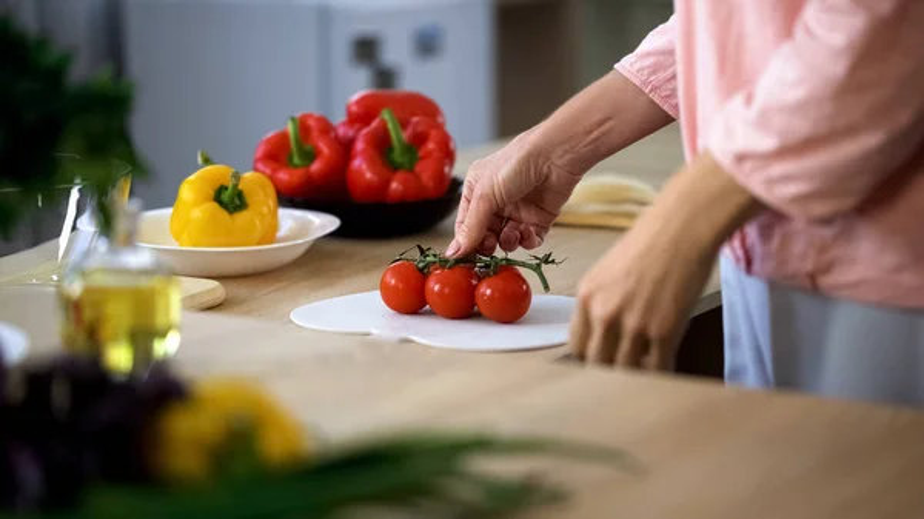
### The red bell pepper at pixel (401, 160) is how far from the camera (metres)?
2.15 metres

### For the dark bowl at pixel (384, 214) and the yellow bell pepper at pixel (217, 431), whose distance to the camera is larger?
The dark bowl

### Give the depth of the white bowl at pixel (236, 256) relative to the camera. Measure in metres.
1.93 metres

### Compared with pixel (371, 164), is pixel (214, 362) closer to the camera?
Yes

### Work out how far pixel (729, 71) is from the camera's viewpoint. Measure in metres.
1.62 metres

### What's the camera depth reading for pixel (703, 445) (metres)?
1.32 metres

